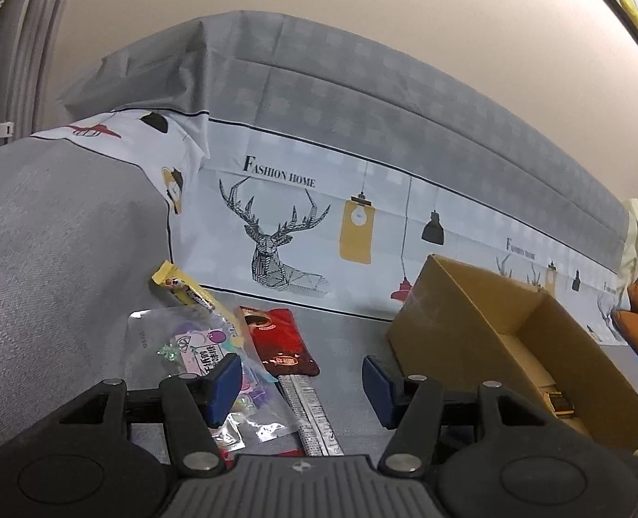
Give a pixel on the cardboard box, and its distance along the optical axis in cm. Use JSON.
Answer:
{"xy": [522, 340], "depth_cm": 52.9}

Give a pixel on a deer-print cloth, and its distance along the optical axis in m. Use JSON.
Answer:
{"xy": [286, 238], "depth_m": 0.559}

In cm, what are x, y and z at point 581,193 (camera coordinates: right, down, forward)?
(80.2, -21.3, 80.5)

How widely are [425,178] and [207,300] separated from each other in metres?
0.506

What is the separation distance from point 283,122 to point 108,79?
1.131ft

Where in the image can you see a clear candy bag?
(203, 363)

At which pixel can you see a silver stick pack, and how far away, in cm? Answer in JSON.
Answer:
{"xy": [314, 420], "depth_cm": 29.0}

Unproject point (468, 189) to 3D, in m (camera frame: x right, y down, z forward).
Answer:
(0.328, -0.156, 0.695)

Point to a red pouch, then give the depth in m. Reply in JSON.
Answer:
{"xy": [279, 342], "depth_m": 0.372}

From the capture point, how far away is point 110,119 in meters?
0.384

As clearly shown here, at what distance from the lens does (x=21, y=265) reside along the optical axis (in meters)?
0.123

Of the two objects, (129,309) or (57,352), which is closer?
(57,352)

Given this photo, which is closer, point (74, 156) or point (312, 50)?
point (74, 156)

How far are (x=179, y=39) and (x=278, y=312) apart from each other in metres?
0.508

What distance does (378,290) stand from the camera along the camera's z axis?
56.5 cm

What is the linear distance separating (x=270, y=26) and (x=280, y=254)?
43.0cm

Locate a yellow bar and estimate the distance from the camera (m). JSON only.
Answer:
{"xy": [189, 291], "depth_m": 0.339}

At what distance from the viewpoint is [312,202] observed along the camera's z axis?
58.5 centimetres

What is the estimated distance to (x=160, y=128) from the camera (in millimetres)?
461

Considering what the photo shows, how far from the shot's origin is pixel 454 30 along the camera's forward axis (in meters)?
0.701

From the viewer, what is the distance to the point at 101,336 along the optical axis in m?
0.202

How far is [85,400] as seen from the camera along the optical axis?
0.234 feet

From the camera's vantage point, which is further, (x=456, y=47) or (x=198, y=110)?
(x=456, y=47)
